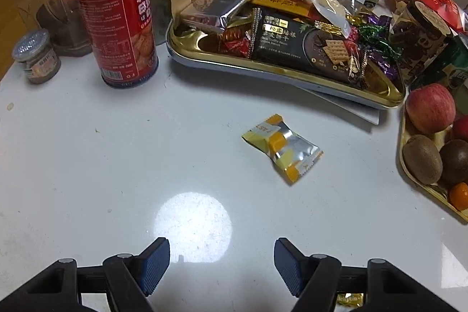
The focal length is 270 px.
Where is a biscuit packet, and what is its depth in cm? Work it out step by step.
Pixel: (292, 153)
Endpoints: (259, 123), (309, 169)
Apparent size = sqrt((309 - 259)^2 + (169 - 123)^2) = 68 px
True size: about 7.3 cm
Depth = focal length * true size / apparent size = 270 * 7.3 / 68 = 29.0 cm
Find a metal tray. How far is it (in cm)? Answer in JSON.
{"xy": [186, 45], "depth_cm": 25.4}
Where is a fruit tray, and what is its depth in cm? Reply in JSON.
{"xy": [440, 138], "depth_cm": 31.5}
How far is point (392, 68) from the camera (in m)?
0.277
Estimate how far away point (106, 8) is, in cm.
18.1
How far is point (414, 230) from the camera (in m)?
0.268
